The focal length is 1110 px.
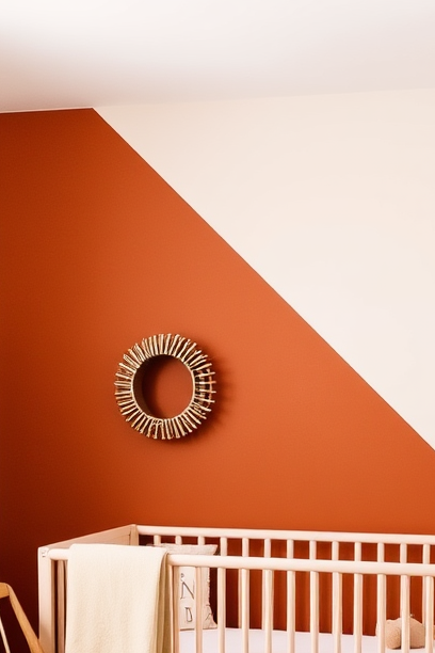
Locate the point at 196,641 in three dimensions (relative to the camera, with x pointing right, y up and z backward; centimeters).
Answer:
(-7, -92, -318)

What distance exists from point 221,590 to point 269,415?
0.99 m

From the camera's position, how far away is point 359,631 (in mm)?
3103

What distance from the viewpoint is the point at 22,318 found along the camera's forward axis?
4498 millimetres

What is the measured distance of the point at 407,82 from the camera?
13.0 feet

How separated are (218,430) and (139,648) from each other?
3.78ft

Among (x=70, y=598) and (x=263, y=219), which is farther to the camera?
(x=263, y=219)

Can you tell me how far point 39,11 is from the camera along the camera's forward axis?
3.34 metres

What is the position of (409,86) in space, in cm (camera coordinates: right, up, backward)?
(68, 84, -403)

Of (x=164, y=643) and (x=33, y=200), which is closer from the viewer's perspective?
(x=164, y=643)

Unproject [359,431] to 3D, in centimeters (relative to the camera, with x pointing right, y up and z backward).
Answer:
(52, -38, -405)

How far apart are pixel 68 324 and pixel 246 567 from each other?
1.53 metres

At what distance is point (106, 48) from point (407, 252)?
1.23 metres

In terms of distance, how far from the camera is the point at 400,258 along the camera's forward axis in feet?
13.3

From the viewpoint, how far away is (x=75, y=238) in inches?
175

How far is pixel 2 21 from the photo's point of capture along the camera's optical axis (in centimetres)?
346

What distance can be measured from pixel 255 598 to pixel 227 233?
1374mm

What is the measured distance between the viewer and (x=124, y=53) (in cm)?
372

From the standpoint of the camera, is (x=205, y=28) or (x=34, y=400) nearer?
(x=205, y=28)

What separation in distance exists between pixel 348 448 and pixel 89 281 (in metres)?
1.20

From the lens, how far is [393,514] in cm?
399
